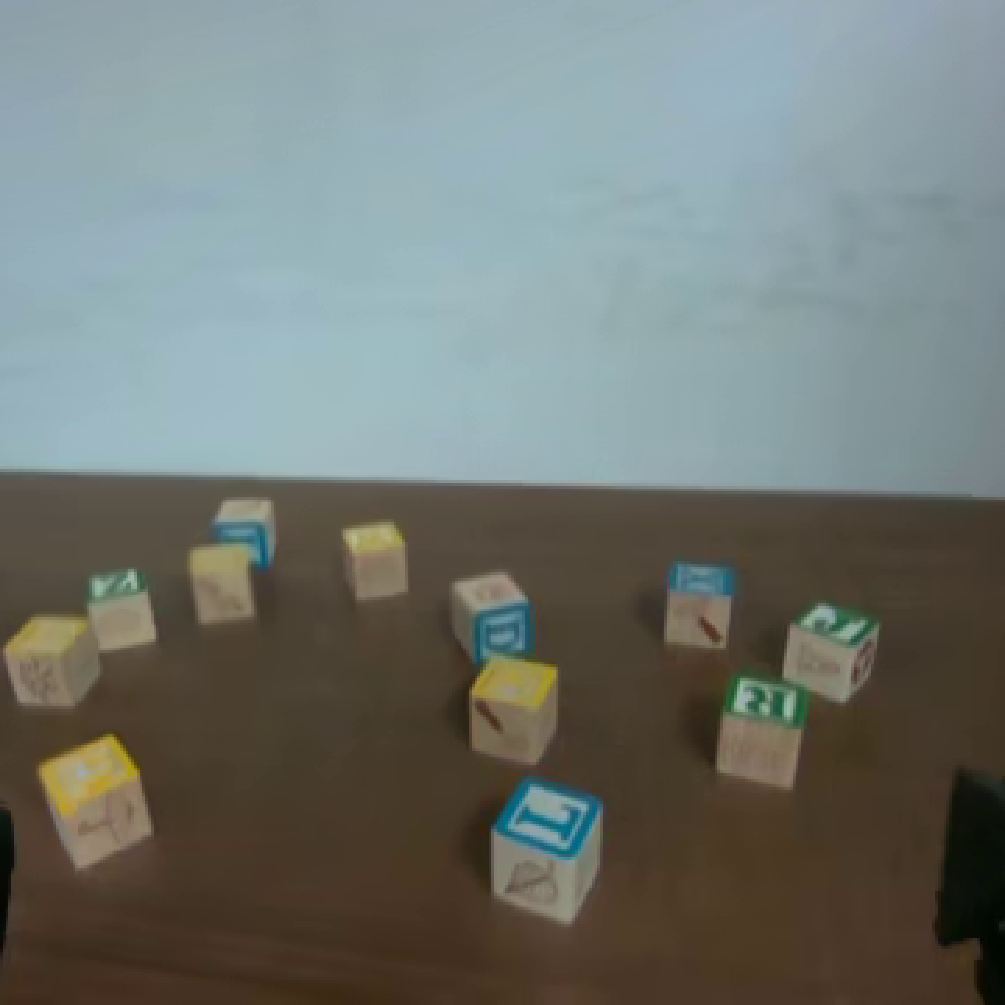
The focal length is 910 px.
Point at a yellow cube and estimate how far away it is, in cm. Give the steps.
Pixel: (90, 780)
Opposite edges: (76, 748), (117, 849)
Apparent span = √((117 − 76)² + (849 − 748)²) = 109 px
Physical span ≈ 4.2 cm
Distance from the camera = focal length × physical span / apparent span = 910 × 4.2 / 109 = 35.1 cm
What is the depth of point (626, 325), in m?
0.60
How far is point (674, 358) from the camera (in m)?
0.61
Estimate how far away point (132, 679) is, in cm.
45.6
